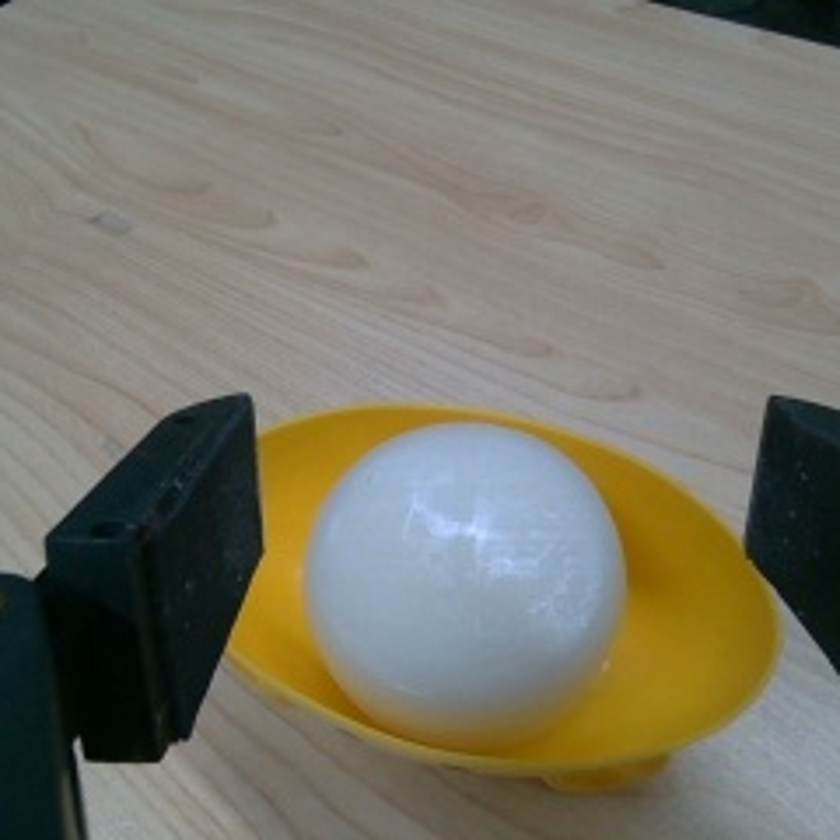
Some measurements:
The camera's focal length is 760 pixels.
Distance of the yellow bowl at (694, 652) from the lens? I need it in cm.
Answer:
15.6 centimetres
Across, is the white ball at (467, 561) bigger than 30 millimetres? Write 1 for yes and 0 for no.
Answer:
1
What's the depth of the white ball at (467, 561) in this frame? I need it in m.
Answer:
0.146 metres
